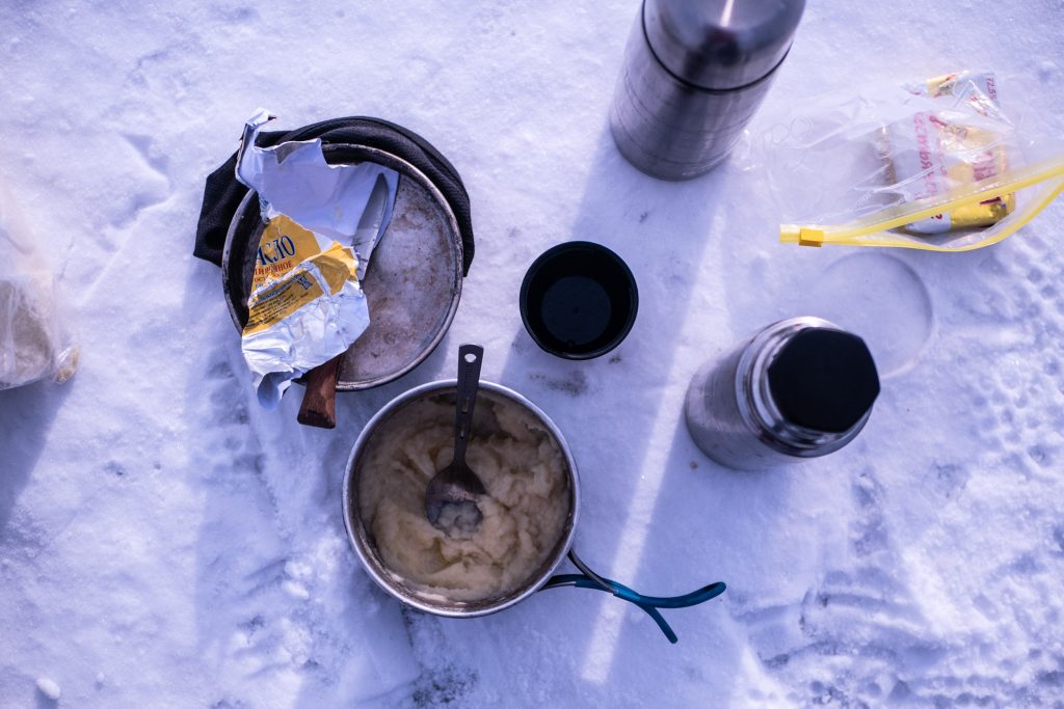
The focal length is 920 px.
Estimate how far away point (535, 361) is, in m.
0.65
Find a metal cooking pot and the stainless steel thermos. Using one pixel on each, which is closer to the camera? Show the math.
Metal cooking pot: at (538, 574), depth ≈ 57.4 cm
Stainless steel thermos: at (782, 396), depth ≈ 50.0 cm
Comparison: 50.0 < 57.4
Answer: stainless steel thermos
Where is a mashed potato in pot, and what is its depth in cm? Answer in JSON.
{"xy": [503, 506], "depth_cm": 60.9}
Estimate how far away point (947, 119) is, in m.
0.63
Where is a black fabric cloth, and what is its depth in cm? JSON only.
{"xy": [334, 133], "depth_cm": 61.2}
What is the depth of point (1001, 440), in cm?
64.8
